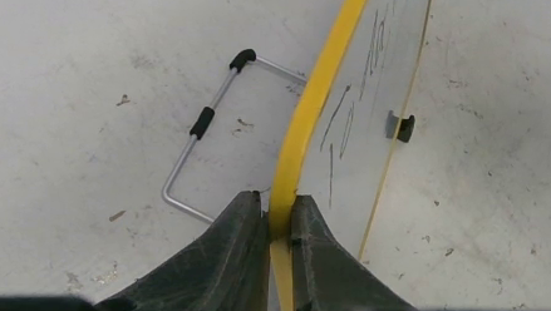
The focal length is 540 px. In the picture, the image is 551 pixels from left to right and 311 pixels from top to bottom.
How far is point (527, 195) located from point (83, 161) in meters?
0.41

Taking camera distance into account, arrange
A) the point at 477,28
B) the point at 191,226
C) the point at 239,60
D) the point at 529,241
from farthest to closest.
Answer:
the point at 477,28 → the point at 529,241 → the point at 239,60 → the point at 191,226

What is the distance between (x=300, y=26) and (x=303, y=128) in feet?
1.28

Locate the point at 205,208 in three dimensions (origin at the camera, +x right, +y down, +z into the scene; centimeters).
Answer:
(-5.2, 4.0, 41.1)

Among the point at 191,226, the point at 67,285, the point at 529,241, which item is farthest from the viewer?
the point at 529,241

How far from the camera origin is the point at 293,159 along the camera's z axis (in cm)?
14.1

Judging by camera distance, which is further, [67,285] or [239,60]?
[239,60]

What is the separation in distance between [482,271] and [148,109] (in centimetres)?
31.7

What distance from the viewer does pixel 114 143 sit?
0.41 m

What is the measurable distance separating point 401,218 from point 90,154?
25.8 centimetres

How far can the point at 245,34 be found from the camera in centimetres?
49.0

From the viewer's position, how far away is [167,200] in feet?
1.32

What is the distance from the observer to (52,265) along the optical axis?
36.1 cm

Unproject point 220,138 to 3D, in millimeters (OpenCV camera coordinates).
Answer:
(-44, -14, 439)

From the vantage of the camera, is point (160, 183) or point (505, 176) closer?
point (160, 183)

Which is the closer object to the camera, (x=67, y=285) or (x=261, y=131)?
(x=67, y=285)

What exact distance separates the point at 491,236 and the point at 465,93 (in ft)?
0.50

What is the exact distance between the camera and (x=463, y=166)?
0.52 m

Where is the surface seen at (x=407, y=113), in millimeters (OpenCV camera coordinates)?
(127, -41, 518)

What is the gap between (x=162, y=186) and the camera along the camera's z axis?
0.41m

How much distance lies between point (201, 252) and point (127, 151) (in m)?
0.33

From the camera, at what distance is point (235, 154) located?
1.437ft

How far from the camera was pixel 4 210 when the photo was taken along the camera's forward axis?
365 mm
